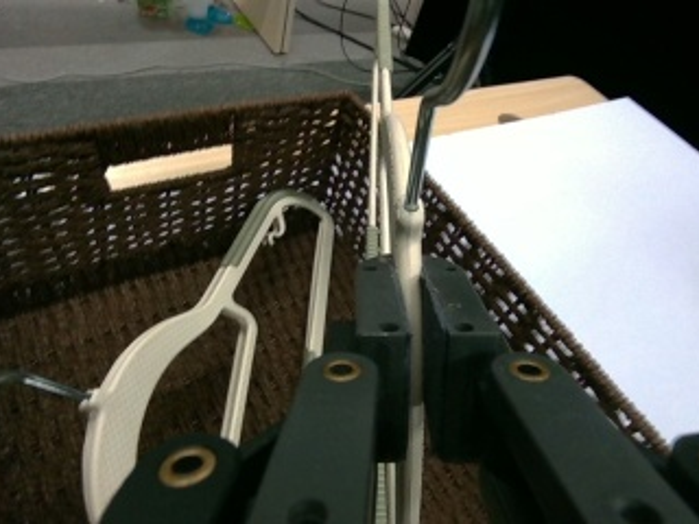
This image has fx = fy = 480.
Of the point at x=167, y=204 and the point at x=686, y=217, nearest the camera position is the point at x=167, y=204.
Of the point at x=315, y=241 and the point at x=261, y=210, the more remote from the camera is the point at x=315, y=241.
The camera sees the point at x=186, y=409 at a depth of 285 mm.
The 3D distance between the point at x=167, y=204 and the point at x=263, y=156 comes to 72 mm.
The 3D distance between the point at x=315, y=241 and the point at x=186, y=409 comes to 164 mm.
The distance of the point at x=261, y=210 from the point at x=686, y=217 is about 525 mm.
